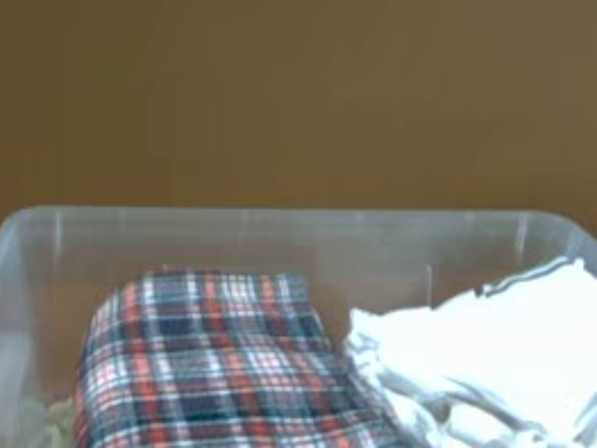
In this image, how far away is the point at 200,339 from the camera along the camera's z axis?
0.426 metres

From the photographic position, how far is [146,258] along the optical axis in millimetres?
487

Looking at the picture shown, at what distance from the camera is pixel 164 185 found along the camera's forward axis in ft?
2.082

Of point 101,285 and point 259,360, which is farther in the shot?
point 101,285

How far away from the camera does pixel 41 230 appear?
46.4cm

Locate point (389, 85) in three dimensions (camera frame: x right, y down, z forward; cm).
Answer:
(7.8, -12.1, 64.4)

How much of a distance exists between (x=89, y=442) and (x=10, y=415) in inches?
1.59

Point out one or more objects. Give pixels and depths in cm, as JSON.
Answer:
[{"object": "container", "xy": [275, 219], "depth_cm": 49.6}, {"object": "plaid garment", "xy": [232, 410], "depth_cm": 37.2}]

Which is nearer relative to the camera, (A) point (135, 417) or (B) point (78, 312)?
(A) point (135, 417)

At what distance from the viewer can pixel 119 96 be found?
594 millimetres

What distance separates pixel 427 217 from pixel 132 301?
211mm

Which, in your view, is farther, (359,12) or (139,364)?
(359,12)

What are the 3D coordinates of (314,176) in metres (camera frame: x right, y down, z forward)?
(0.014, -0.043, 0.664)

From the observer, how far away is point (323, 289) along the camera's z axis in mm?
519

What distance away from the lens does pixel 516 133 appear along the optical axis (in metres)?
0.693

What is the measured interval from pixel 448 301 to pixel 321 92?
0.695ft

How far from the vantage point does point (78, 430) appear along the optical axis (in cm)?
37.7

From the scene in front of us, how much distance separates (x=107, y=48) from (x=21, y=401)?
0.303 meters
